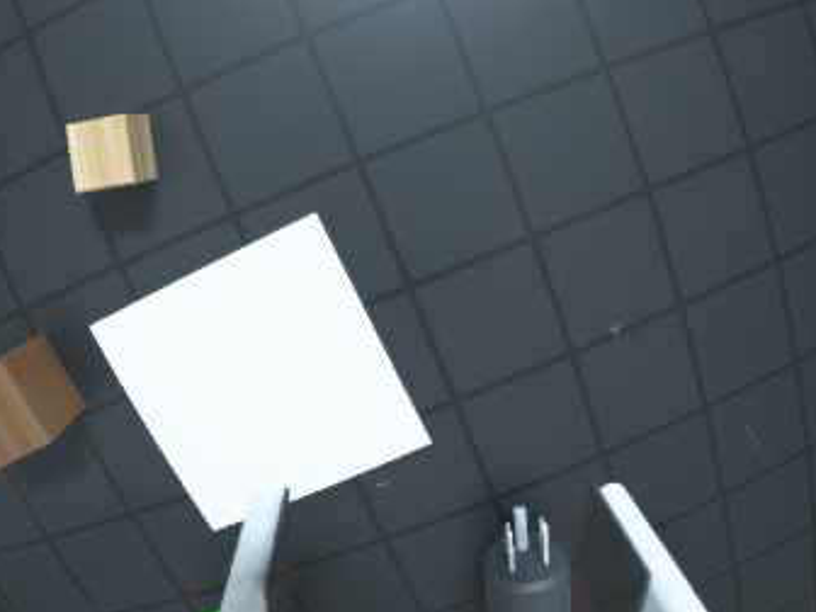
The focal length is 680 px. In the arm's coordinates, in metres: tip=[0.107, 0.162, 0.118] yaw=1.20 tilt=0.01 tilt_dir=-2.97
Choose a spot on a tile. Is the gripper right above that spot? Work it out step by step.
Tile: pixel (263, 375)
Where the gripper would land: (408, 359)
Offset right in the image ≈ -0.050 m
Offset up in the image ≈ -0.007 m
Image right, in the arm's axes = (cos(yaw), sin(yaw)) = (cos(1.20), sin(1.20)) = (0.362, 0.932)
Image up, in the arm's axes = (-sin(yaw), cos(yaw)) = (-0.932, 0.362)
Move = offset right × image right + offset up × image up = -0.050 × (0.362, 0.932) + (-0.007) × (-0.932, 0.362) = (-0.012, -0.049) m
Goal = tip + move = (0.107, 0.162) + (-0.012, -0.049) = (0.095, 0.113) m
Length of the move = √((-0.012)² + (-0.049)²) = 0.050 m
Lined up (within 0.02 m)? 0.050 ≥ 0.02, so no
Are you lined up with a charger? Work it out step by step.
Charger: pixel (528, 591)
Where the gripper would land: (408, 359)
Offset right in the image ≈ 0.043 m
Offset up in the image ≈ -0.075 m
Image right, in the arm's axes = (cos(yaw), sin(yaw)) = (cos(1.20), sin(1.20)) = (0.362, 0.932)
Image up, in the arm's axes = (-sin(yaw), cos(yaw)) = (-0.932, 0.362)
Move = offset right × image right + offset up × image up = 0.043 × (0.362, 0.932) + (-0.075) × (-0.932, 0.362) = (0.085, 0.013) m
Goal = tip + move = (0.107, 0.162) + (0.085, 0.013) = (0.192, 0.175) m
Length of the move = √(0.085² + 0.013²) = 0.086 m
Lined up (within 0.02 m)? 0.086 ≥ 0.02, so no
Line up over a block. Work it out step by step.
Block: pixel (110, 151)
Where the gripper would land: (408, 359)
Offset right in the image ≈ -0.095 m
Offset up in the image ≈ 0.073 m
Image right, in the arm's axes = (cos(yaw), sin(yaw)) = (cos(1.20), sin(1.20)) = (0.362, 0.932)
Image up, in the arm's axes = (-sin(yaw), cos(yaw)) = (-0.932, 0.362)
Move = offset right × image right + offset up × image up = -0.095 × (0.362, 0.932) + 0.073 × (-0.932, 0.362) = (-0.102, -0.062) m
Goal = tip + move = (0.107, 0.162) + (-0.102, -0.062) = (0.005, 0.100) m
Length of the move = √((-0.102)² + (-0.062)²) = 0.119 m
Lined up before the move (within 0.02 m)? 0.119 ≥ 0.02, so no
